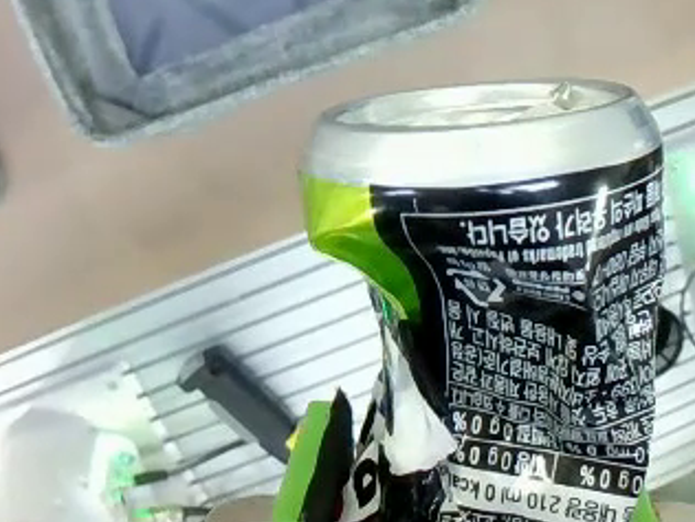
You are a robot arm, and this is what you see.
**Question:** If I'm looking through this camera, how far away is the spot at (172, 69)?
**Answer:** 0.546m.

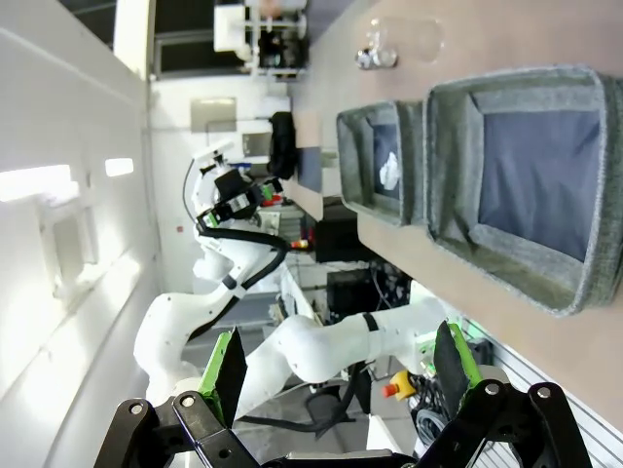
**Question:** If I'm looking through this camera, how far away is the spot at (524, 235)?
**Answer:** 0.389m.

